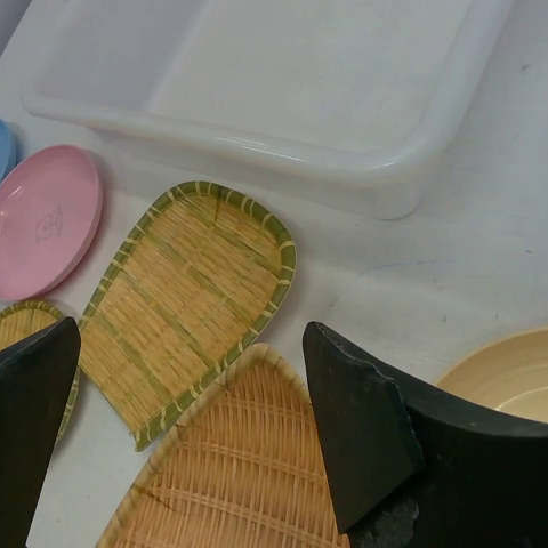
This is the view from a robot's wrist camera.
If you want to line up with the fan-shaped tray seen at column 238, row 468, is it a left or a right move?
right
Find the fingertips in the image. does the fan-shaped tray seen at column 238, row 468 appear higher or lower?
lower
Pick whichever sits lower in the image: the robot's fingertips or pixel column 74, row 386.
pixel column 74, row 386
